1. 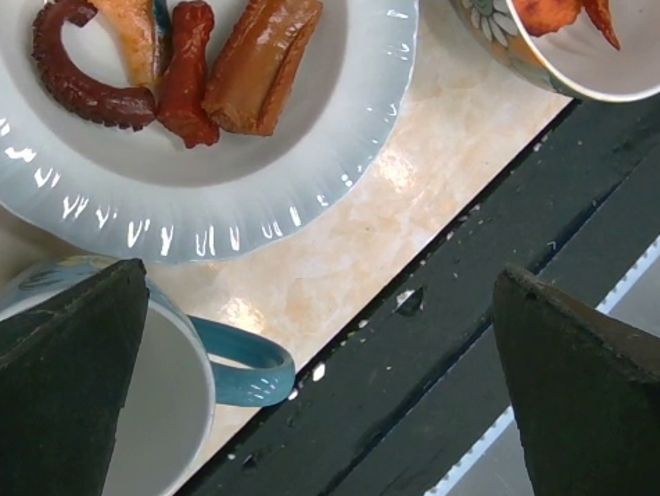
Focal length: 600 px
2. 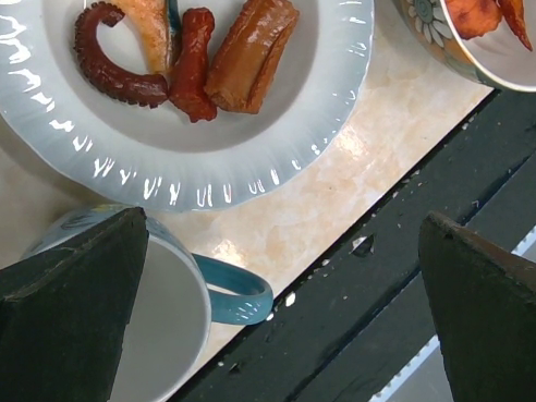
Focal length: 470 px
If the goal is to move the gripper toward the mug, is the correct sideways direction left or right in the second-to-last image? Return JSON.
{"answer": "left"}
